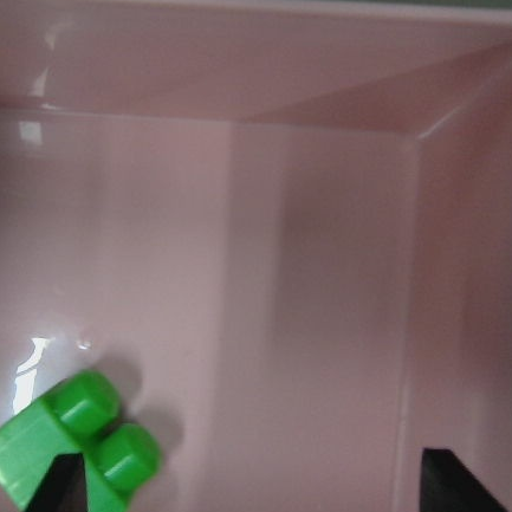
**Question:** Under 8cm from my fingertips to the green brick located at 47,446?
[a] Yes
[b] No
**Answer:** [b] No

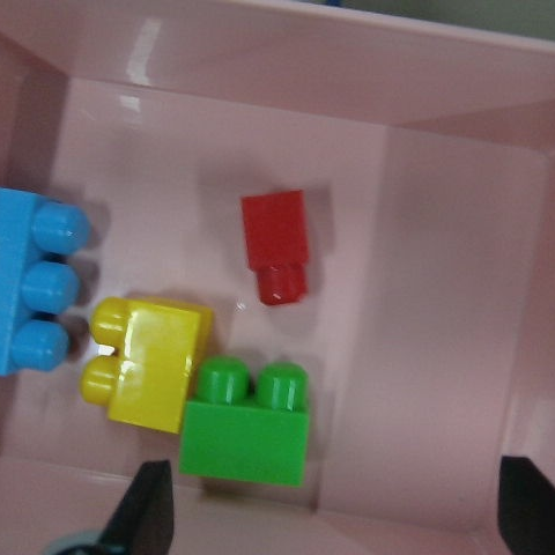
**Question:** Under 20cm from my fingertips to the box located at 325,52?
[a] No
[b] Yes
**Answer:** [b] Yes

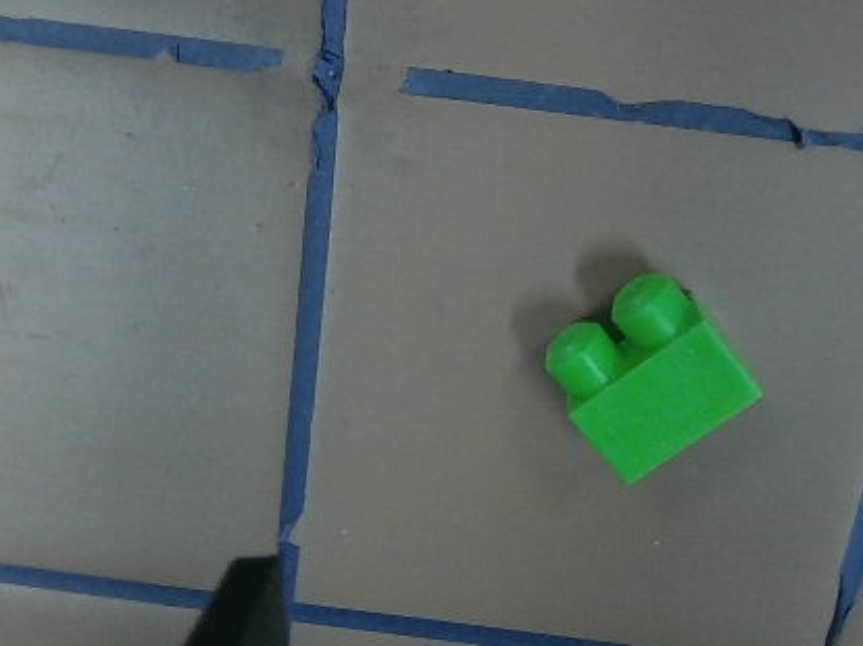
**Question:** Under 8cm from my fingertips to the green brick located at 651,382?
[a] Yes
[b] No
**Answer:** [b] No

